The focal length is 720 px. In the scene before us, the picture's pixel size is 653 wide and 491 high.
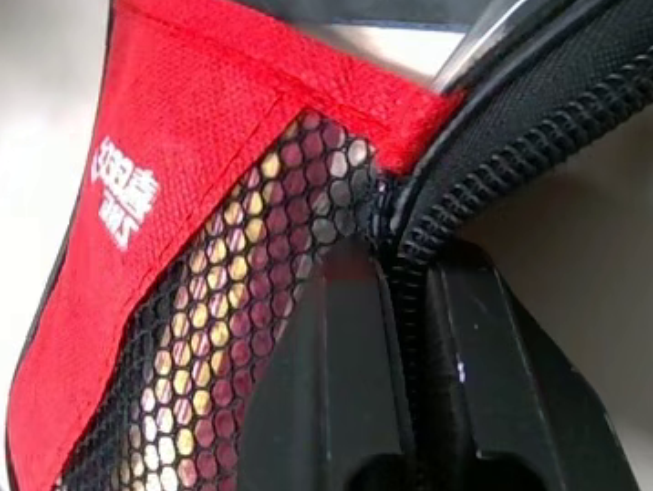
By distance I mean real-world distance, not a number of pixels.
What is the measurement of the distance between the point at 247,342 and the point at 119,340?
0.036 metres

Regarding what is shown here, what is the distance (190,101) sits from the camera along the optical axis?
12.7cm

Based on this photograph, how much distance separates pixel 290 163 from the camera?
0.106 metres

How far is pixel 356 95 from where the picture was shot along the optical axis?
96 millimetres

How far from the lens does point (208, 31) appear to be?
126 mm

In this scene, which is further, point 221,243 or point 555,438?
point 221,243

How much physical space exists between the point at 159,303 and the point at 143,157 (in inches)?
1.16

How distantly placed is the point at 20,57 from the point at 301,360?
0.256 m

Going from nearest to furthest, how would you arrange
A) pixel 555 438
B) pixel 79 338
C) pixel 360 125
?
pixel 555 438, pixel 360 125, pixel 79 338

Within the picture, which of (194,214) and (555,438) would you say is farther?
(194,214)

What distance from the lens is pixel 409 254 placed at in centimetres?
8.2

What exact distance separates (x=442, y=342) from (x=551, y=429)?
0.51 inches

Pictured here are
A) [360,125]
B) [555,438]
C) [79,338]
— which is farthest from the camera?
[79,338]

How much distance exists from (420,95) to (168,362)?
68mm

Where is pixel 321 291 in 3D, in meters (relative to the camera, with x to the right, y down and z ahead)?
(0.000, 0.005, 0.076)

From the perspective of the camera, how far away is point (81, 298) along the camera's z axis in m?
0.160

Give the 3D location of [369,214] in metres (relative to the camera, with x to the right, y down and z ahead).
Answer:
(0.006, -0.004, 0.093)

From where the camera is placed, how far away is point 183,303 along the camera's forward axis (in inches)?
4.85

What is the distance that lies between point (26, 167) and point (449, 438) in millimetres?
238

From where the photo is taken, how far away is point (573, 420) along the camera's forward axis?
0.217ft

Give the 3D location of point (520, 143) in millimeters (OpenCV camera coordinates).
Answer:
(20, -11, 74)

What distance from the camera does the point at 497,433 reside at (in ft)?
0.211

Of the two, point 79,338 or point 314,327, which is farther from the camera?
point 79,338
